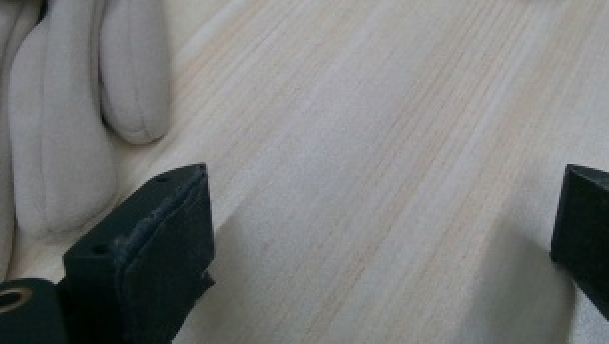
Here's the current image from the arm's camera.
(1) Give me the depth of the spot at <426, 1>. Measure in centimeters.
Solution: 13.8
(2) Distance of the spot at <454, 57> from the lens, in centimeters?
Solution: 12.7
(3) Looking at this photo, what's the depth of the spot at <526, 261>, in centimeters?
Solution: 9.8
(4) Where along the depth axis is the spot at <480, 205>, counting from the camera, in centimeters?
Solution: 10.5
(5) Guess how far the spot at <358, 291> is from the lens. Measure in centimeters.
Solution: 9.8
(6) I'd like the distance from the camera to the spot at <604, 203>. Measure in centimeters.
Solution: 7.0
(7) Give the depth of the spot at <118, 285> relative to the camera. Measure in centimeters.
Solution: 6.1
